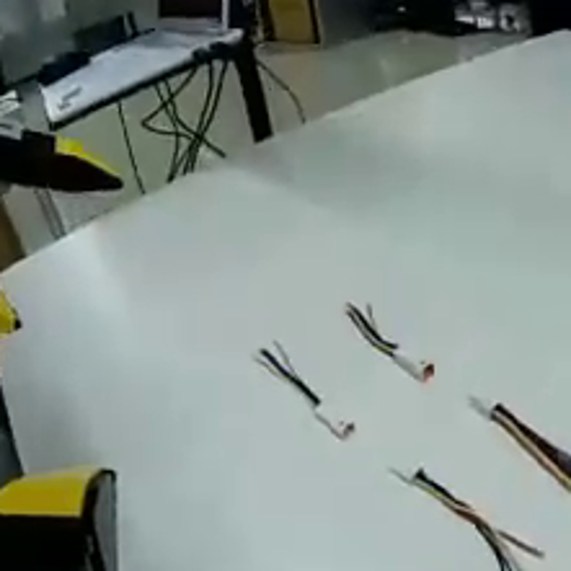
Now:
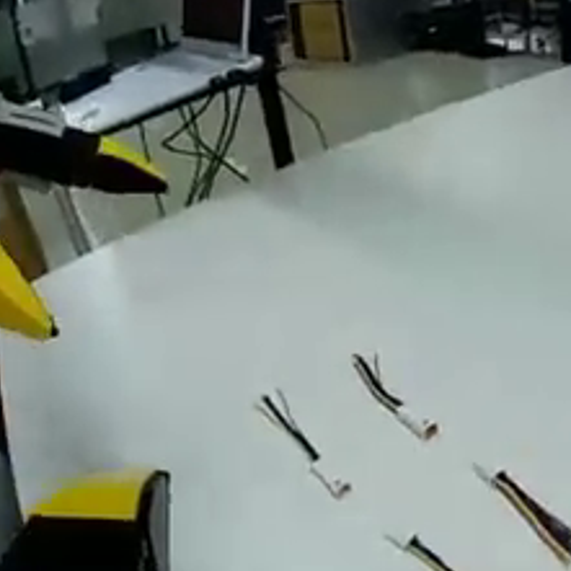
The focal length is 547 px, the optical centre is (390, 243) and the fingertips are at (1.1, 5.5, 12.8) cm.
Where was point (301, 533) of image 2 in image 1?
[307, 474]
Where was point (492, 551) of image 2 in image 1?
[494, 479]
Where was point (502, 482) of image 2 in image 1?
[500, 414]
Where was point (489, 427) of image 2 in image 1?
[483, 365]
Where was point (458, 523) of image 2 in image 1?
[460, 455]
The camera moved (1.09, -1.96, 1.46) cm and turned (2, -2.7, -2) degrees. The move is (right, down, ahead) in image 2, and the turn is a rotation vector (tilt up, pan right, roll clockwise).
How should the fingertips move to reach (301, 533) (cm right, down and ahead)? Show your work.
Same point in image 1: (307, 474)
Lens distortion: too large to triangulate
Depth by eye ≈ 25.5 cm
Right of the camera ≈ -4.7 cm
Down from the camera ≈ 15.2 cm
From the fingertips = (right, down, depth) - fingertips = (-4.7, 15.2, 25.5) - (1.1, 5.5, 12.8) = (-5.8, 9.7, 12.7) cm
Is that point where the fingertips would close? no
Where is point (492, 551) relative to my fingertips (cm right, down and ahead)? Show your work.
Same point in image 1: (494, 479)
Lens distortion: too large to triangulate
Depth by eye ≈ 23.4 cm
Right of the camera ≈ 5.0 cm
Down from the camera ≈ 15.1 cm
From the fingertips = (right, down, depth) - fingertips = (5.0, 15.1, 23.4) - (1.1, 5.5, 12.8) = (3.9, 9.6, 10.6) cm
Is that point where the fingertips would close? no
